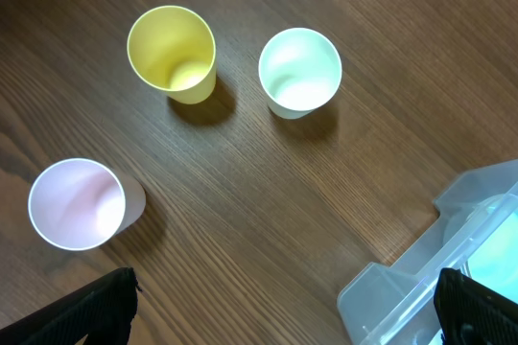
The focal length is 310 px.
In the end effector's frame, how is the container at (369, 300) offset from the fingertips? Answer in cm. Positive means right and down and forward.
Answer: [8.5, 18.6, 15.8]
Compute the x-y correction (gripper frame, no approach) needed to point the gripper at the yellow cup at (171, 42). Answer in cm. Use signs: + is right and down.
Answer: [-11.9, -5.3]
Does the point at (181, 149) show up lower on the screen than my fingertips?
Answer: no
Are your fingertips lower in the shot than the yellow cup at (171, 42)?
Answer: yes
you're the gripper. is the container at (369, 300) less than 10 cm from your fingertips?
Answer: no
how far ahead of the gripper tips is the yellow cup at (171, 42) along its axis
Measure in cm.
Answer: 27.1
